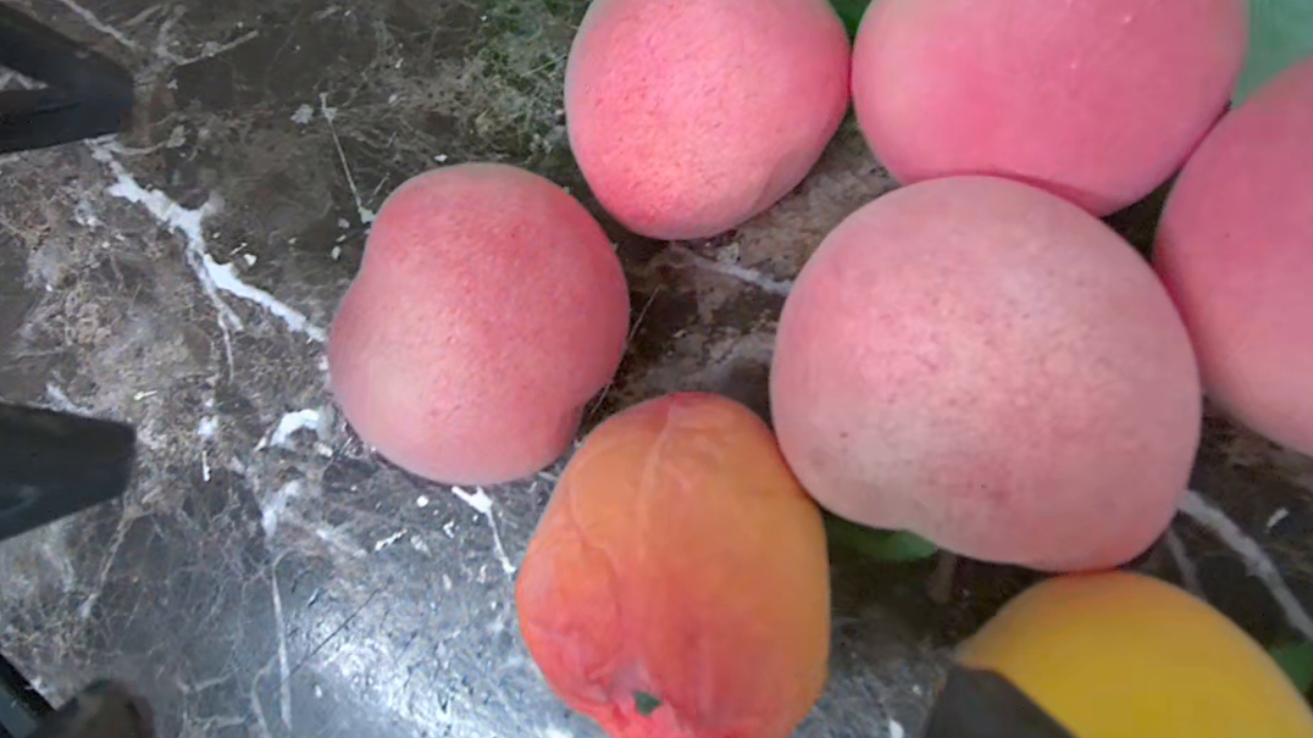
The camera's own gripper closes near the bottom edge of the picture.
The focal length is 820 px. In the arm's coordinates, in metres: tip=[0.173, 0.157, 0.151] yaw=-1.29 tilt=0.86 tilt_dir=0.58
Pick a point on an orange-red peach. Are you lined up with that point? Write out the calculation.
Orange-red peach: at (672, 593)
Going straight down, the gripper lands at: (669, 657)
Error right in the picture ≈ 0.001 m
Error up in the picture ≈ 0.011 m
Picture right, in the arm's axes = (cos(yaw), sin(yaw)) = (cos(-1.29), sin(-1.29)) = (0.277, -0.961)
Picture up, in the arm's axes = (-sin(yaw), cos(yaw)) = (0.961, 0.277)
Move = error right × picture right + error up × picture up = 0.001 × (0.277, -0.961) + 0.011 × (0.961, 0.277) = (0.011, 0.002) m
Target = tip + move = (0.173, 0.157) + (0.011, 0.002) = (0.184, 0.159) m
Length of the move = √(0.011² + 0.002²) = 0.011 m
Lined up (within 0.02 m)? 0.011 < 0.02, so yes
